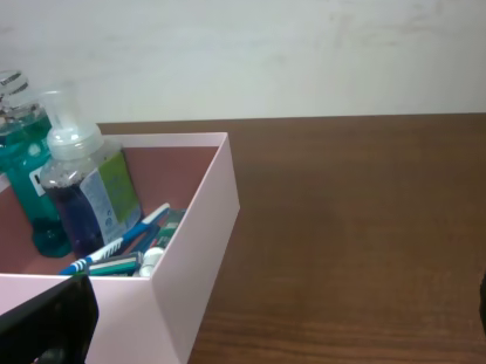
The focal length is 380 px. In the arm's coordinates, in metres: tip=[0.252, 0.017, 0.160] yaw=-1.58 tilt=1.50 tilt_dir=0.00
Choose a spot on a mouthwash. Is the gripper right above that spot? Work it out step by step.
Mouthwash: at (16, 149)
Going straight down, the gripper lands: below the picture
Error right in the picture ≈ -0.227 m
Error up in the picture ≈ 0.214 m
Picture right, in the arm's axes = (cos(yaw), sin(yaw)) = (cos(-1.58), sin(-1.58)) = (-0.009, -1.000)
Picture up, in the arm's axes = (-sin(yaw), cos(yaw)) = (1.000, -0.009)
Move = error right × picture right + error up × picture up = -0.227 × (-0.009, -1.000) + 0.214 × (1.000, -0.009) = (0.216, 0.225) m
Target = tip + move = (0.252, 0.017) + (0.216, 0.225) = (0.468, 0.242) m
Length of the move = √(0.216² + 0.225²) = 0.312 m
Lined up (within 0.02 m)? 0.312 ≥ 0.02, so no
